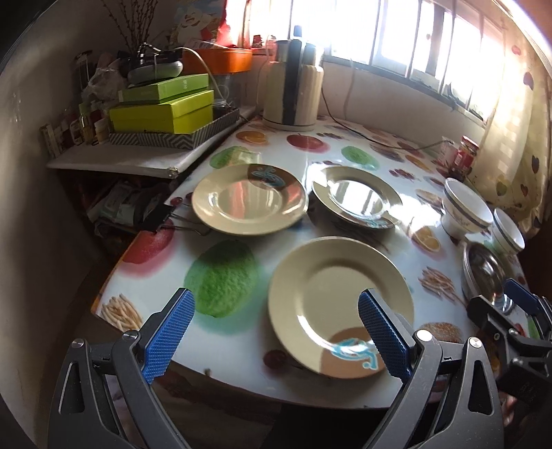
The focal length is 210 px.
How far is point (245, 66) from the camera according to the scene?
501mm

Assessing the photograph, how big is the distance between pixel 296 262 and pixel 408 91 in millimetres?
727

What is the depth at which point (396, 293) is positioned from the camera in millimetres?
189

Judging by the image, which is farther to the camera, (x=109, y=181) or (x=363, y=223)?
(x=109, y=181)

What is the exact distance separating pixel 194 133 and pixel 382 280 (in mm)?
408

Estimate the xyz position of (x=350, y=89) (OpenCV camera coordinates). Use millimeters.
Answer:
(256, -474, 560)

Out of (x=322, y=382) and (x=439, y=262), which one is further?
(x=439, y=262)

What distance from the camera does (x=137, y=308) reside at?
0.17 m

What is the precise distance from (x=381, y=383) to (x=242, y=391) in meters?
0.12

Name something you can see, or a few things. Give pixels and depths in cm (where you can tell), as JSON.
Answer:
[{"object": "large white bowl", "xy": [462, 214]}, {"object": "kettle", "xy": [293, 93], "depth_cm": 40.3}, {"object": "binder clip", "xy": [162, 217], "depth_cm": 25.1}, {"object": "steel bowl", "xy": [483, 273]}, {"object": "far-middle plate", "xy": [358, 197], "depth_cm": 29.7}, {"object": "small white bowl", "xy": [507, 235]}]

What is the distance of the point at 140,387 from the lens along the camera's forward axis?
41 millimetres

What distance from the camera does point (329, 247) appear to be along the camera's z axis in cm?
22.2

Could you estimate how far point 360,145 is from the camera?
470mm

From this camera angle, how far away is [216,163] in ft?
1.14

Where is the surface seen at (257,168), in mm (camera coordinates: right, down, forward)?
(-26, -95, 312)

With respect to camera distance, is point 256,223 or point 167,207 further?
point 167,207

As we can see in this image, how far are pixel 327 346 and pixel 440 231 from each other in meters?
0.28

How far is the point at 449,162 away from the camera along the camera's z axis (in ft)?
1.54
